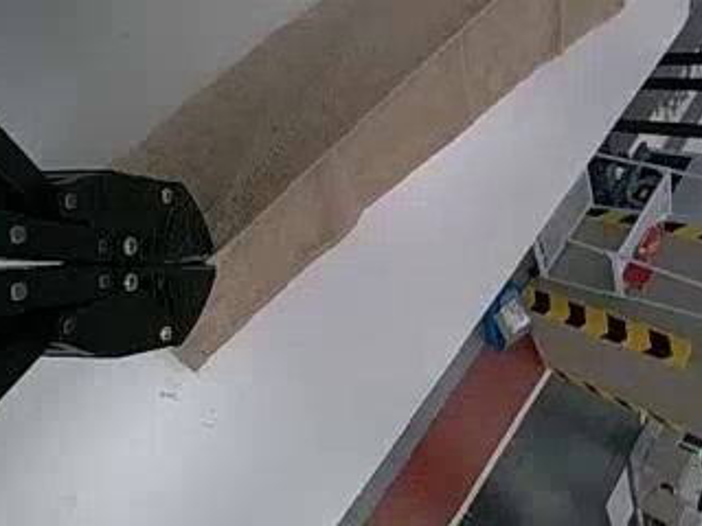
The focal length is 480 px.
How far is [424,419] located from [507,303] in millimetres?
677

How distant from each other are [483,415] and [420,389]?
2223mm

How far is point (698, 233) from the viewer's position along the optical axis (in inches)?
87.84

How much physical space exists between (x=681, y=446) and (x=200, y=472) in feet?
23.763

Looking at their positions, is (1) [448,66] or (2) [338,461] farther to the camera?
(2) [338,461]

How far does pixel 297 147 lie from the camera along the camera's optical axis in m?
0.367

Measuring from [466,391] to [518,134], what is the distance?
2014 mm

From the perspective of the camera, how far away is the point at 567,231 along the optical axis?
2457 millimetres

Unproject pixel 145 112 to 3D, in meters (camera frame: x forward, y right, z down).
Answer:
(0.314, -0.133, -0.098)

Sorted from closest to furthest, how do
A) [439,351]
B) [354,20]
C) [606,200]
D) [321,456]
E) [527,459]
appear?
[354,20]
[321,456]
[439,351]
[606,200]
[527,459]

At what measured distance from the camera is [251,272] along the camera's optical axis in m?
0.392

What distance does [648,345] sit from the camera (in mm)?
2036

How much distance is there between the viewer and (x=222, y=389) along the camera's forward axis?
0.416 m

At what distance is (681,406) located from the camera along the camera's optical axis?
7.289 ft

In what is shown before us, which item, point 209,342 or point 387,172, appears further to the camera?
point 387,172

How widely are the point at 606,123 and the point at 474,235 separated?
373 millimetres

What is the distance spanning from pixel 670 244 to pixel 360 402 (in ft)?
7.676

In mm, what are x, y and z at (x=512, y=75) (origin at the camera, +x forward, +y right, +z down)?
(550, 190, -221)

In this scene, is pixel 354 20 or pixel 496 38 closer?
pixel 354 20

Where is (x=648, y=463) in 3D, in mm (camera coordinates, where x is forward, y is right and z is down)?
(5730, 3711, 2507)

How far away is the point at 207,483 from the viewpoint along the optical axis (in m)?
0.433

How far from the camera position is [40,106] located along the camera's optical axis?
0.909 ft

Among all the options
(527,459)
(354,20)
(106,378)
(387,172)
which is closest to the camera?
(106,378)
